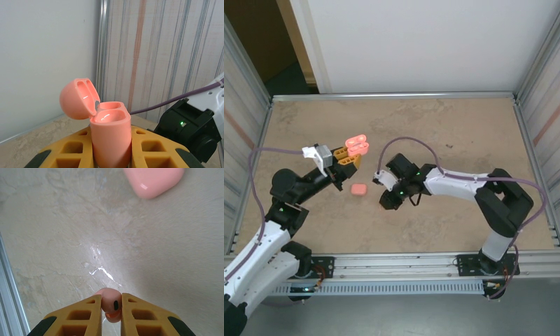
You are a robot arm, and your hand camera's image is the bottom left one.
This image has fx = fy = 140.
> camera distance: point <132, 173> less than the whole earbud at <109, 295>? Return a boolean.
False
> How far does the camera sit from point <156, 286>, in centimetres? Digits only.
12.9
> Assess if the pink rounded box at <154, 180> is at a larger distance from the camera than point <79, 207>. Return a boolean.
False
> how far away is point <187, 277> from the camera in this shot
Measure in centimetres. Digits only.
11.9
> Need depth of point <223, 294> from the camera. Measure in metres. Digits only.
0.109
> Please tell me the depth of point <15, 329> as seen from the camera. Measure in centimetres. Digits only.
20.2
